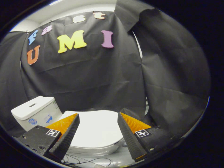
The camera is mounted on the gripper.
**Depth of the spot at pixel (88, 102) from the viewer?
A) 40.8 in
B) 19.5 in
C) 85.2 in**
A) 40.8 in

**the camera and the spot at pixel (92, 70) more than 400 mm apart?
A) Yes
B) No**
A) Yes

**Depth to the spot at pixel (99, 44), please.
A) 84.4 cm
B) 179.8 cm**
A) 84.4 cm

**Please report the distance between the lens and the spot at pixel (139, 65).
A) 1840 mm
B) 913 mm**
B) 913 mm

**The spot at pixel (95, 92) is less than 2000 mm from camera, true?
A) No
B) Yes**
B) Yes

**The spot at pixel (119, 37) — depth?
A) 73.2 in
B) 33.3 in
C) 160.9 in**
B) 33.3 in

